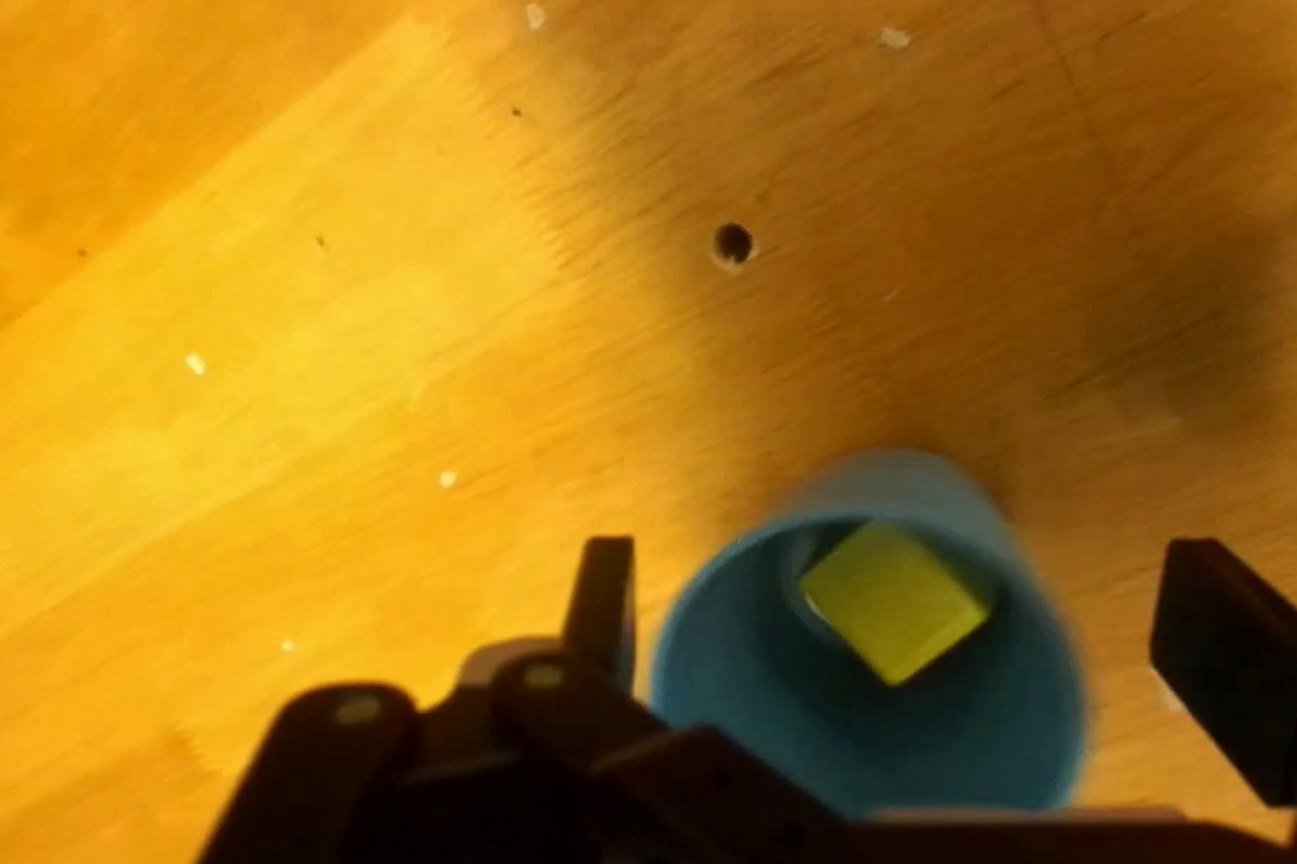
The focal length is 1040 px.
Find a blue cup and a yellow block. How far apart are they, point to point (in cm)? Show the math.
Blue cup: at (717, 653), depth ≈ 24.9 cm
Yellow block: at (894, 600), depth ≈ 24.6 cm
Gap in the image plane ≈ 4.4 cm
Depth gap = 24.9 - 24.6 = 0.3 cm
Distance = sqrt(gap in the image plane^2 + depth gap^2) = sqrt(4.4^2 + 0.3^2) = 4.4 cm
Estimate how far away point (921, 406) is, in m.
0.250
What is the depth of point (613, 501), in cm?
28.1
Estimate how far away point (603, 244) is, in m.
0.259
